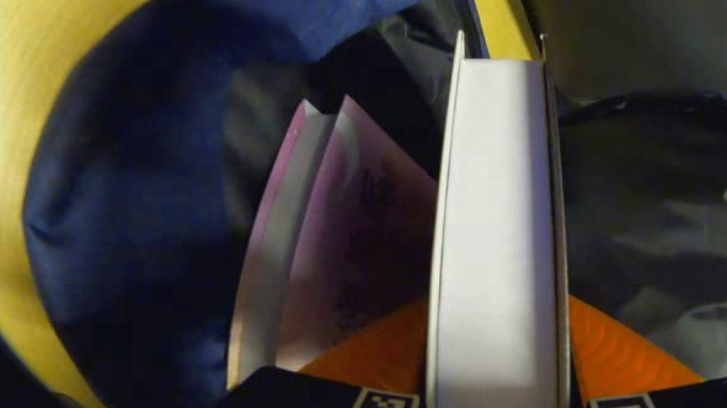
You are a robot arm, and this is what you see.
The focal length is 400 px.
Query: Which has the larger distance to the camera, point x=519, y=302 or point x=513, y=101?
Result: Point x=513, y=101.
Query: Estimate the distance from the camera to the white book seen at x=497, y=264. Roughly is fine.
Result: About 107 mm.
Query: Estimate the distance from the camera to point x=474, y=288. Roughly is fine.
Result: About 106 mm.
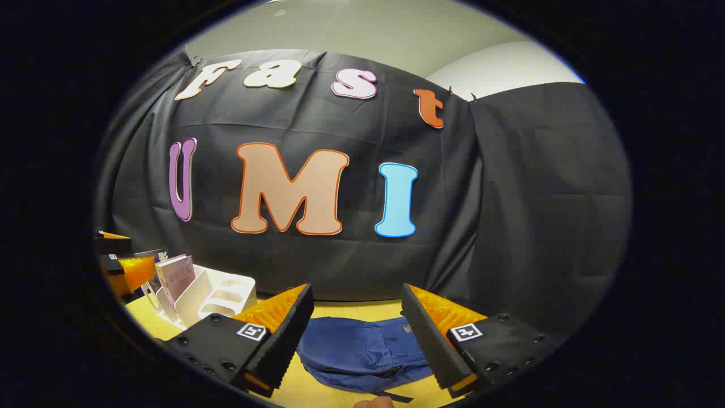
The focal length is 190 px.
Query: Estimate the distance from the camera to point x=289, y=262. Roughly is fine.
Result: About 553 mm.
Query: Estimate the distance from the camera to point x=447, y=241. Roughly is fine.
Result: About 743 mm.
